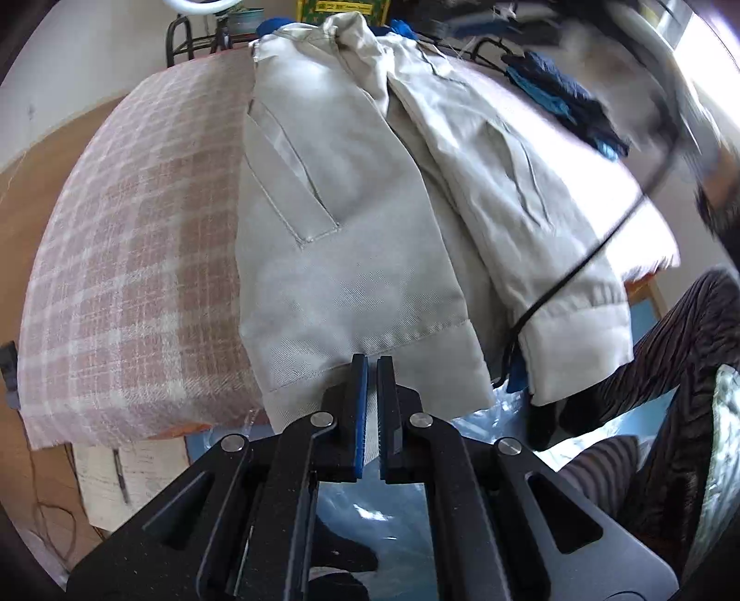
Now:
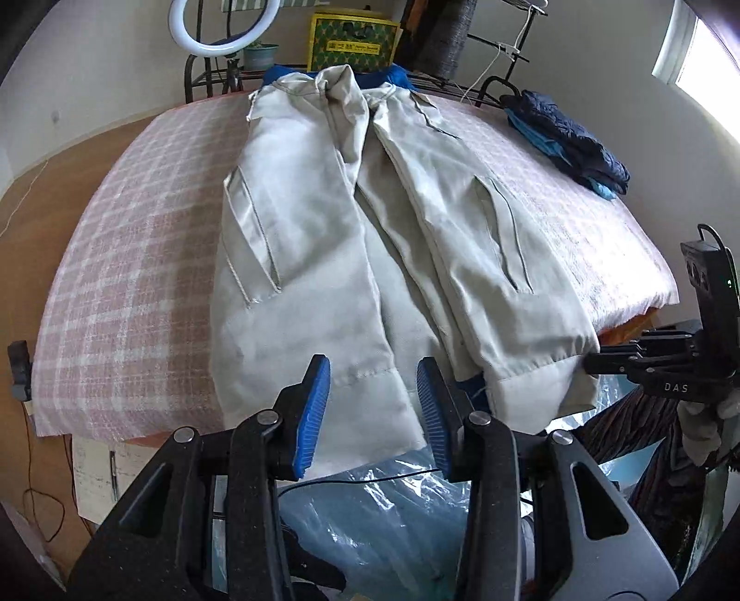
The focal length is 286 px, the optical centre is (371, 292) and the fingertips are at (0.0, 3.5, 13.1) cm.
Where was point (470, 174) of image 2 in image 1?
[479, 117]
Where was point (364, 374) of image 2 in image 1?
[437, 327]
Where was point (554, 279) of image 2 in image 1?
[575, 221]
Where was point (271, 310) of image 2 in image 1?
[330, 250]
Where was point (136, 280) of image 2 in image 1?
[129, 241]
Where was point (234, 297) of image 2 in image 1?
[277, 237]
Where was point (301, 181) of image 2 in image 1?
[331, 113]
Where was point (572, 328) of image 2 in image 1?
[601, 271]
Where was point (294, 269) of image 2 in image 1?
[350, 203]
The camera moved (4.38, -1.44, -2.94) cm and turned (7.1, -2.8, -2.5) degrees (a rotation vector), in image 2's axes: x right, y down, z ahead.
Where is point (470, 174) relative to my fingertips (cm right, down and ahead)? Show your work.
Same point in image 1: (479, 117)
Lens distortion: too large to triangulate
Estimated depth ~ 29.0 cm
Right of the camera ~ 11.2 cm
Down from the camera ~ -13.5 cm
Offset = (right, down, depth) - fingertips = (11.2, -13.5, 29.0) - (0.0, 3.5, 13.1) = (11.2, -17.0, 15.9) cm
If I closed now, would that point be between the fingertips? no
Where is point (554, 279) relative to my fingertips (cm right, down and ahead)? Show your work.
Same point in image 1: (575, 221)
Lens distortion: too large to triangulate
Estimated depth ~ 21.7 cm
Right of the camera ~ 16.4 cm
Down from the camera ~ -1.2 cm
Offset = (right, down, depth) - fingertips = (16.4, -1.2, 21.7) - (0.0, 3.5, 13.1) = (16.4, -4.7, 8.6) cm
If I closed now, would that point be between the fingertips? no
